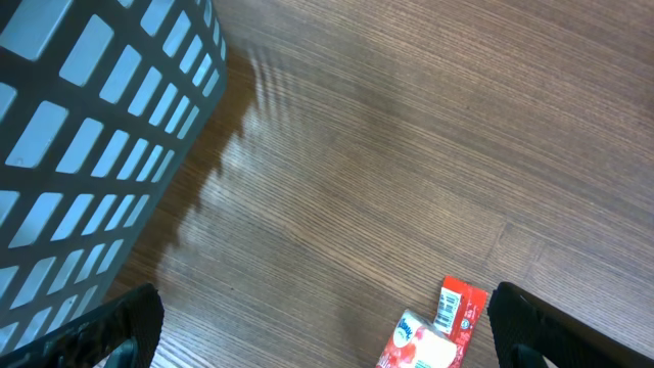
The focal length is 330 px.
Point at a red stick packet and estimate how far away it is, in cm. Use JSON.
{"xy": [462, 303], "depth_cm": 27.0}
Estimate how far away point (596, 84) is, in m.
0.294
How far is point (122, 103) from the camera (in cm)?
15.8
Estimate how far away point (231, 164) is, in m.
0.290
